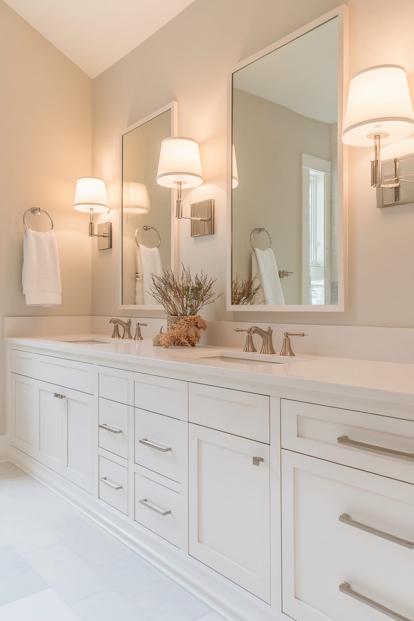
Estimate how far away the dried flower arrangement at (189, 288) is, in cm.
220.9
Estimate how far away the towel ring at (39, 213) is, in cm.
291.4
